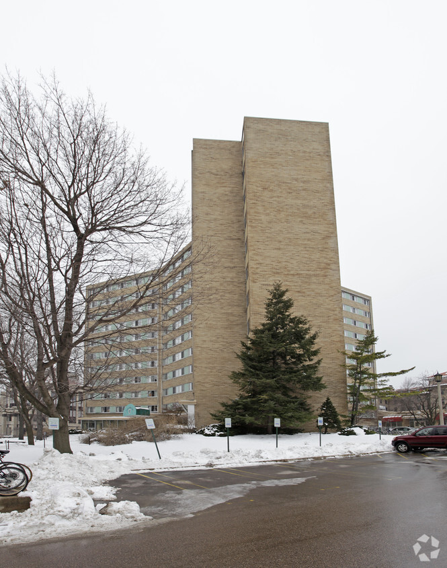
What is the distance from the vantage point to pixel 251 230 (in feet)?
124

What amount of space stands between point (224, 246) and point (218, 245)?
615mm

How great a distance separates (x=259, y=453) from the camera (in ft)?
65.3

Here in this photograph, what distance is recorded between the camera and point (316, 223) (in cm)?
3906

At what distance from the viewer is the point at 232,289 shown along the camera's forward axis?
40219mm

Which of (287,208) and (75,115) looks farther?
(287,208)

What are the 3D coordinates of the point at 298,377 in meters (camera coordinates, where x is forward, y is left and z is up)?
(30.02, -4.90, -6.12)

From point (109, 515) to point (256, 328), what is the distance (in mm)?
24853

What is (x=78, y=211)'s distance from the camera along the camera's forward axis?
1742 centimetres

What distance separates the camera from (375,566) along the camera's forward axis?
5.43 metres

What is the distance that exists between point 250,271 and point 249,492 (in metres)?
26.5

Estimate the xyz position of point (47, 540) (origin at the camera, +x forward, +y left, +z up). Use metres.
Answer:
(7.03, 2.71, -3.94)

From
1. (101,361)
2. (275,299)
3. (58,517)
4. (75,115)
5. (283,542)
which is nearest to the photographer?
(283,542)

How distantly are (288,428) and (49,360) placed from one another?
61.9ft

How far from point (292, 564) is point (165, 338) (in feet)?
149

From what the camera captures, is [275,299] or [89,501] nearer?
[89,501]

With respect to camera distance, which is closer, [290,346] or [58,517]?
[58,517]

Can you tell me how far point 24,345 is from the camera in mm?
25391

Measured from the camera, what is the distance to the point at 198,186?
42.1 meters

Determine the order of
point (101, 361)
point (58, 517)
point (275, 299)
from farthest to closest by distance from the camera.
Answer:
1. point (275, 299)
2. point (101, 361)
3. point (58, 517)

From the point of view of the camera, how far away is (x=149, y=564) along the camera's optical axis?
18.9 feet

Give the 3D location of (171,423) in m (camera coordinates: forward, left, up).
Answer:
(30.88, 3.50, -9.43)

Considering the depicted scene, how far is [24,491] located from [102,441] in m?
18.4
